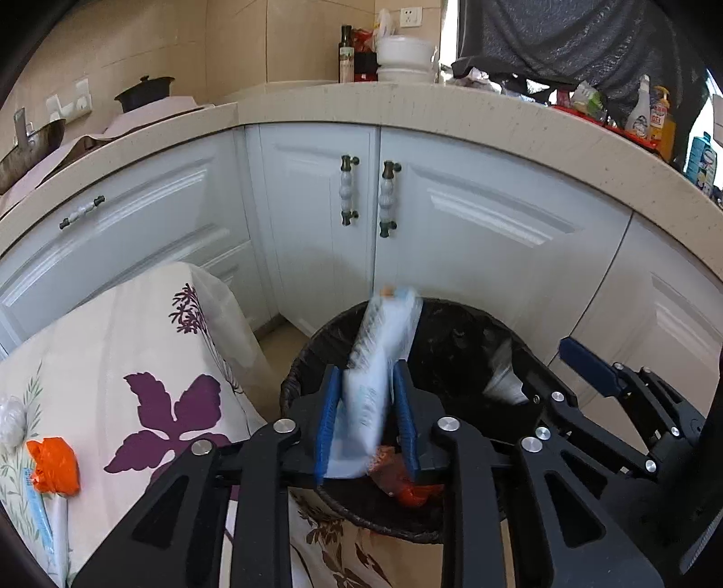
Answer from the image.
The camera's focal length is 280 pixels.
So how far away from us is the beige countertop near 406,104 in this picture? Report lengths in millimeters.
261 mm

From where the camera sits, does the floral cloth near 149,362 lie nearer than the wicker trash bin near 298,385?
yes

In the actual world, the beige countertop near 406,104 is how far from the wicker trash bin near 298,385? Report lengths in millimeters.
328 mm

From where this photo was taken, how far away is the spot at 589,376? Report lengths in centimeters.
12.7 cm

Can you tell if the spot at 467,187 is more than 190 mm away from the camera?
yes

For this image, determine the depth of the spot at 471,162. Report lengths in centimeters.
28.0 cm

